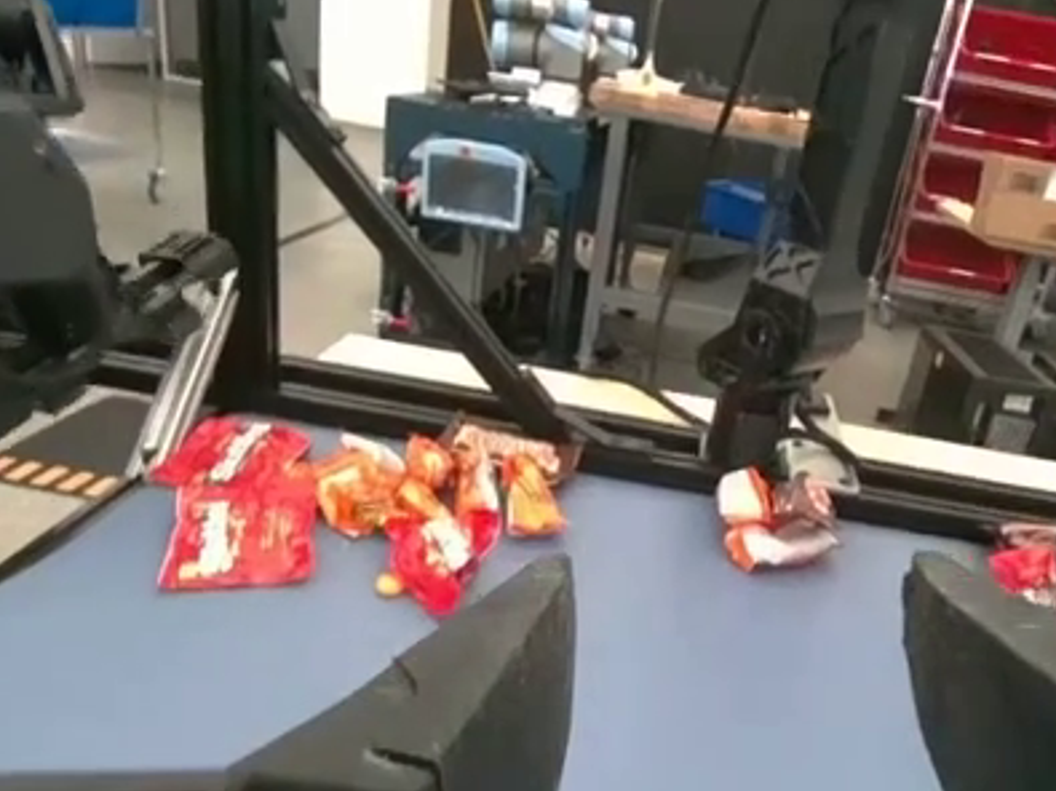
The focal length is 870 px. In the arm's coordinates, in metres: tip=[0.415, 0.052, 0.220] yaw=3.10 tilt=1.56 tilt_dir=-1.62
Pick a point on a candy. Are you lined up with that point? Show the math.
Candy: at (536, 517)
Where the gripper would land if lowered straight down: below the image
Offset right in the image ≈ -0.059 m
Offset up in the image ≈ 0.374 m
Image right, in the arm's axes = (cos(yaw), sin(yaw)) = (cos(3.10), sin(3.10)) = (-0.999, 0.042)
Image up, in the arm's axes = (-sin(yaw), cos(yaw)) = (-0.042, -0.999)
Move = offset right * image right + offset up * image up = -0.059 * (-0.999, 0.042) + 0.374 * (-0.042, -0.999) = (0.043, -0.376) m
New position = tip + move = (0.415, 0.052) + (0.043, -0.376) = (0.458, -0.324) m
Distance to move = sqrt(0.043^2 + (-0.376)^2) = 0.378 m
Lined up (within 0.02 m)? 0.378 >= 0.02, so no
